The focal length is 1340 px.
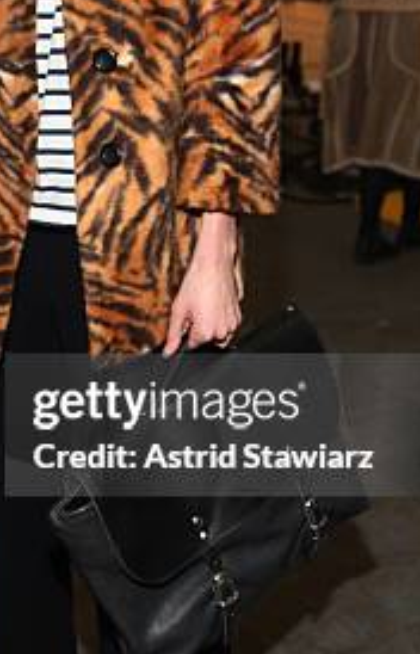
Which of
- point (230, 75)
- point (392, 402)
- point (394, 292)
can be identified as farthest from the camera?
point (394, 292)

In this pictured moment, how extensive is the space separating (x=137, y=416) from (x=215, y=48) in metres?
0.41

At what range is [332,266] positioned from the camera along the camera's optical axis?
15.9ft

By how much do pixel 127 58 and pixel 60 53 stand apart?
3.6 inches

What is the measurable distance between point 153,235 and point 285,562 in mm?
396

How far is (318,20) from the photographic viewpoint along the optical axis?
1360 cm

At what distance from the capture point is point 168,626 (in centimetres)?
149

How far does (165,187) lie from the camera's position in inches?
57.8

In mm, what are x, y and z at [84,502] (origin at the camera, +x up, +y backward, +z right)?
(-185, -1442, -133)

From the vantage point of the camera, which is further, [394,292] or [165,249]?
[394,292]

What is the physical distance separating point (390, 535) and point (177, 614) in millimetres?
1479

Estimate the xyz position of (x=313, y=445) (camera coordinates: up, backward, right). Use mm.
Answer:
(-133, -1556, 117)

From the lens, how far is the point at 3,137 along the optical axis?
1.49m

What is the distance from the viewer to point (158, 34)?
1432mm

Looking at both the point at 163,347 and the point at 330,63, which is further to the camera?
the point at 330,63

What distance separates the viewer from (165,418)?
4.90ft

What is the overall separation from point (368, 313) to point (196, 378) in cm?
284

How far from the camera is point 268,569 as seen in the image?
1.54 m

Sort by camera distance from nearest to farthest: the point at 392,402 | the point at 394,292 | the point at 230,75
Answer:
1. the point at 230,75
2. the point at 392,402
3. the point at 394,292

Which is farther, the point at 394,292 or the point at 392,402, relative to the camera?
the point at 394,292

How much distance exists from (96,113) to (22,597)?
0.71 meters

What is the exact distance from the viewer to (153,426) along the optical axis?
4.88 feet

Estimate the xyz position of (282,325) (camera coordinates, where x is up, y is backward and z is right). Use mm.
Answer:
(2, -1593, 85)
